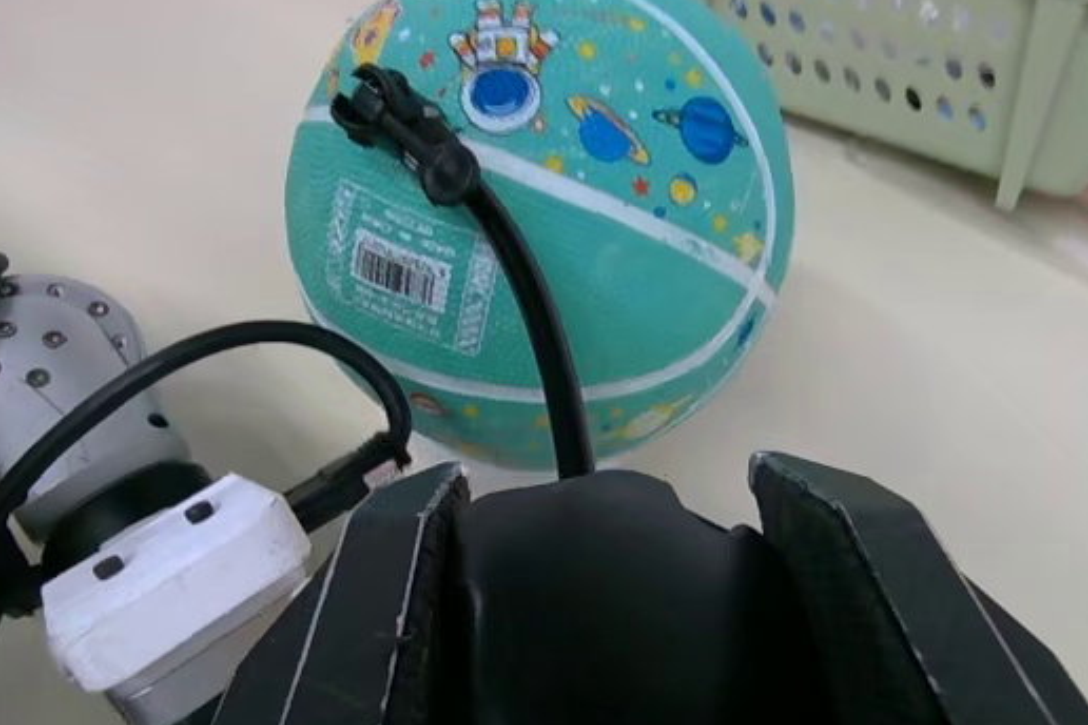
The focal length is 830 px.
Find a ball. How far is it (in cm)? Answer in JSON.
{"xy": [616, 114], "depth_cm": 21.7}
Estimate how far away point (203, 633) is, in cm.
16.0
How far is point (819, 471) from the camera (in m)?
0.083
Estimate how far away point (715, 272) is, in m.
0.233
